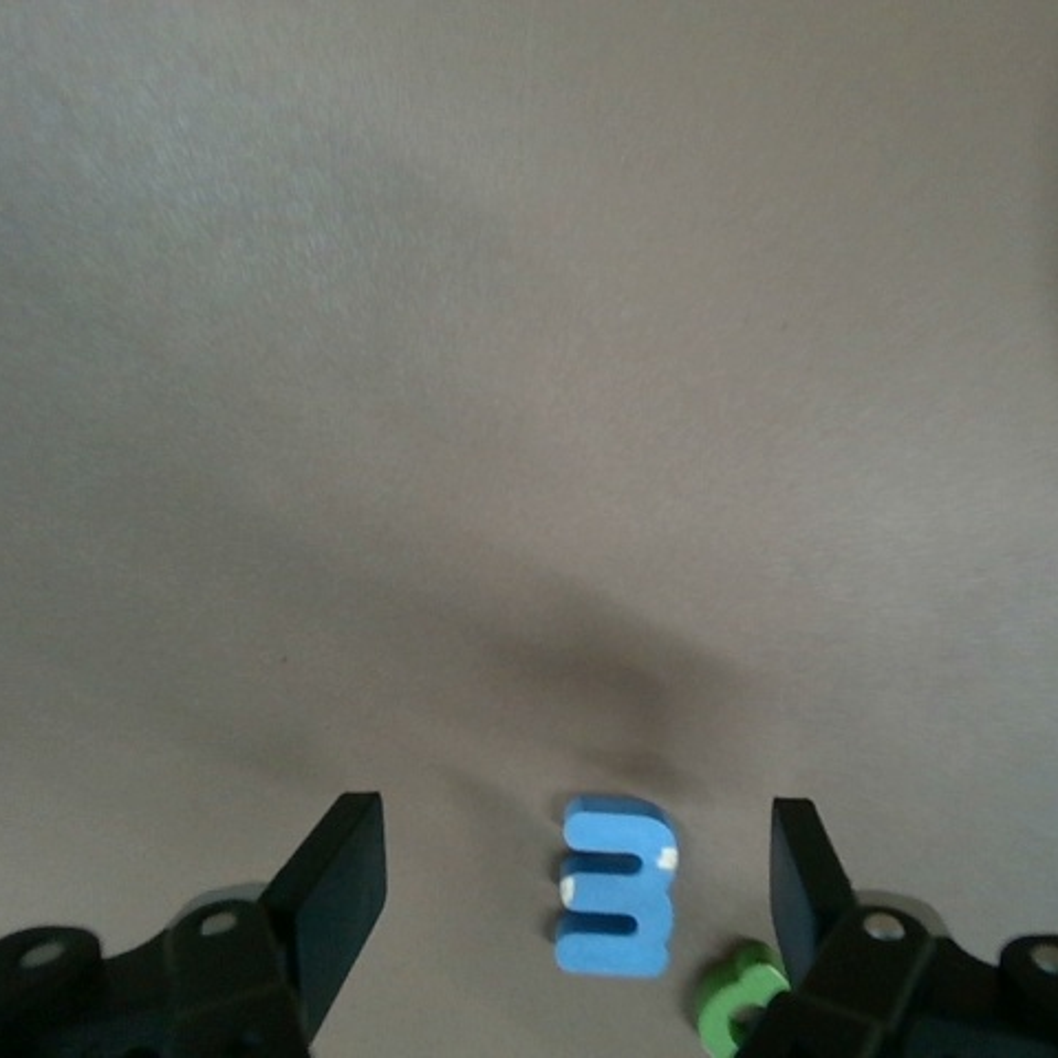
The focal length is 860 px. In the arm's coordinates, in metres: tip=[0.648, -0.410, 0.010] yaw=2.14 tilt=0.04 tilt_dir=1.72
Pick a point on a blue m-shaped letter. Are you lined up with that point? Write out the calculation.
Blue m-shaped letter: at (622, 887)
Where the gripper would land: (576, 838)
Offset right in the image ≈ 0.009 m
Offset up in the image ≈ -0.012 m
Image right, in the arm's axes = (cos(yaw), sin(yaw)) = (cos(2.14), sin(2.14)) = (-0.539, 0.842)
Image up, in the arm's axes = (-sin(yaw), cos(yaw)) = (-0.842, -0.539)
Move = offset right × image right + offset up × image up = 0.009 × (-0.539, 0.842) + (-0.012) × (-0.842, -0.539) = (0.005, 0.014) m
New position = tip + move = (0.648, -0.410) + (0.005, 0.014) = (0.653, -0.396) m
Length of the move = √(0.005² + 0.014²) = 0.015 m
Lined up (within 0.02 m)? 0.015 < 0.02, so yes
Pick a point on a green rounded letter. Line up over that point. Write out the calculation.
Green rounded letter: at (739, 997)
Where the gripper would land: (576, 838)
Offset right in the image ≈ 0.034 m
Offset up in the image ≈ -0.038 m
Image right, in the arm's axes = (cos(yaw), sin(yaw)) = (cos(2.14), sin(2.14)) = (-0.539, 0.842)
Image up, in the arm's axes = (-sin(yaw), cos(yaw)) = (-0.842, -0.539)
Move = offset right × image right + offset up × image up = 0.034 × (-0.539, 0.842) + (-0.038) × (-0.842, -0.539) = (0.014, 0.049) m
New position = tip + move = (0.648, -0.410) + (0.014, 0.049) = (0.662, -0.361) m
Length of the move = √(0.014² + 0.049²) = 0.051 m
Lined up to begin with (within 0.02 m)? 0.051 ≥ 0.02, so no
